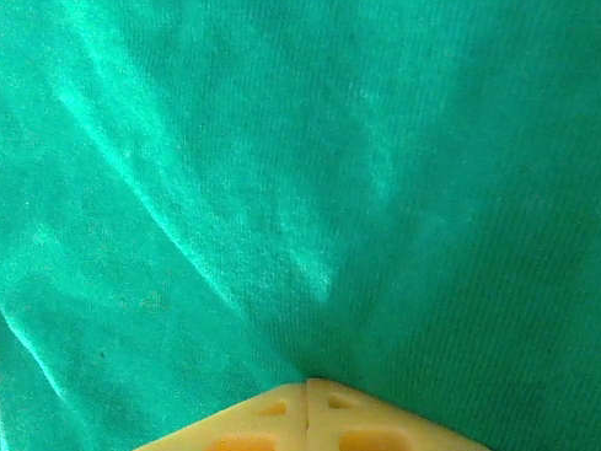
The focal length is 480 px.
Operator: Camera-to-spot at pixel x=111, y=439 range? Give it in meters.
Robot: It's 0.128 metres away.
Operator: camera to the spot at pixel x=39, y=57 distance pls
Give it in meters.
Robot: Depth: 0.123 metres.
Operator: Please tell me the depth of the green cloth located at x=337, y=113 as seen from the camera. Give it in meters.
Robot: Maybe 0.075 metres.
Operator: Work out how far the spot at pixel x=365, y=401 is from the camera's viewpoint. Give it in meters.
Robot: Roughly 0.080 metres from the viewpoint.
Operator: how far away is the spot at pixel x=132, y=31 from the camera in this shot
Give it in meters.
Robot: About 0.095 metres from the camera.
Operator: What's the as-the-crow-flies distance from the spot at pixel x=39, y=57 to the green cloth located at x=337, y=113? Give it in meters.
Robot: About 0.092 metres apart.
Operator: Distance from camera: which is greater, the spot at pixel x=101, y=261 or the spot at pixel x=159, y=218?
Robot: The spot at pixel x=101, y=261.
